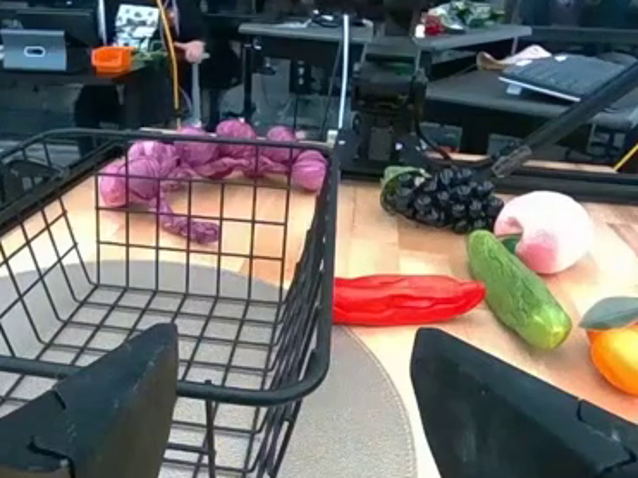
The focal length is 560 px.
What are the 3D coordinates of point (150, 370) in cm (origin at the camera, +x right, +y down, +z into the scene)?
(-2.6, 2.0, 8.1)

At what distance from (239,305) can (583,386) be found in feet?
0.854

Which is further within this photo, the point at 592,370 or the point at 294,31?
the point at 294,31

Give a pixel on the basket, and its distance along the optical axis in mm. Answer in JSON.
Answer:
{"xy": [36, 300], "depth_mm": 441}

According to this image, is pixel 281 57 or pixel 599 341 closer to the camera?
pixel 599 341

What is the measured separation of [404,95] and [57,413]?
2.234 feet

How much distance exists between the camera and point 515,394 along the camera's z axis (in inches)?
3.08

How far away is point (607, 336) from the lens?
0.406 meters

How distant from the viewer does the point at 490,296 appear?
490 mm

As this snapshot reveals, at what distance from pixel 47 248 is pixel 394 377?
35.3cm

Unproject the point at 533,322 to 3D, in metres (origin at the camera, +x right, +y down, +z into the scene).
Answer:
(0.157, 0.062, 0.433)

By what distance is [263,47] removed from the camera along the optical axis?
1411mm

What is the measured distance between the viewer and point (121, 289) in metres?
0.470

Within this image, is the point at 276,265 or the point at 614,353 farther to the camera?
the point at 276,265

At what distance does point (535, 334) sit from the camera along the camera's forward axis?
0.432 meters

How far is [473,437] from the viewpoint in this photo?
0.277ft

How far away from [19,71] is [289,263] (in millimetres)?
1931

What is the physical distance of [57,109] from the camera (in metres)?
3.089
